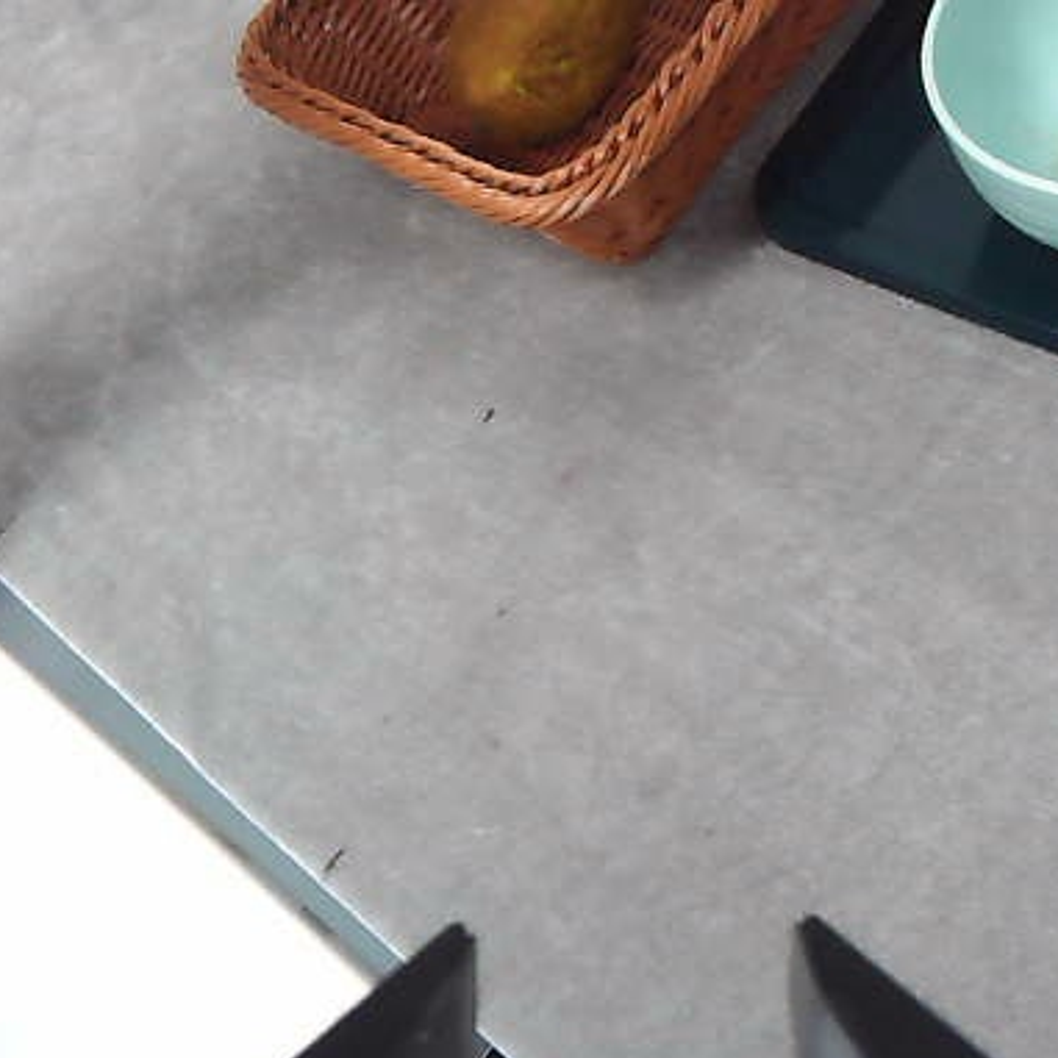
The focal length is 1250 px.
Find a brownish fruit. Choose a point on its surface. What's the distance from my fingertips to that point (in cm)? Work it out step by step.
Where the fingertips would meet: at (637, 963), depth ≈ 12.3 cm
Brownish fruit: at (529, 62), depth ≈ 42.3 cm
Forward = object depth - fingertip depth = 42.3 - 12.3 = 30.0 cm
Right of the fingertips ≈ -3.4 cm
Down from the fingertips ≈ -23.2 cm
Distance = sqrt(forward^2 + right^2 + down^2) = sqrt(30.0^2 + (-3.4)^2 + (-23.2)^2) = 38.1 cm
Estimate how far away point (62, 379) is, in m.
0.516
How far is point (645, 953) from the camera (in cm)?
33.3
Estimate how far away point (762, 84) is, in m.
0.418
